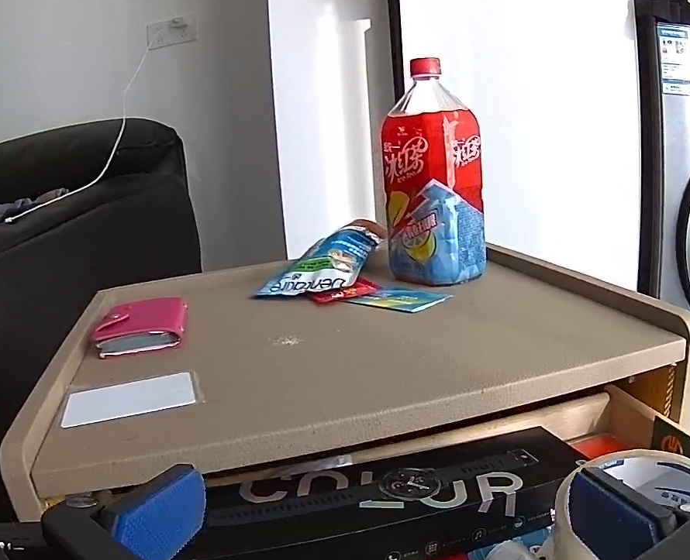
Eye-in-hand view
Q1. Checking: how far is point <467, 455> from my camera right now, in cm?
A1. ~34.5 cm

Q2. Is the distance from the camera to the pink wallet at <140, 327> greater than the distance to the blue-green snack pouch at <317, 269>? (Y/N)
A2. N

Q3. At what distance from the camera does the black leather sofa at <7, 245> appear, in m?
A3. ~0.869 m

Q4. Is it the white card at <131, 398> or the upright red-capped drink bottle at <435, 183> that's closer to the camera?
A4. the white card

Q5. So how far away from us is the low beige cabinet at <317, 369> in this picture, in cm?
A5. ~35.6 cm

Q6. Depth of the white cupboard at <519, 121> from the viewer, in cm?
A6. ~101.3 cm

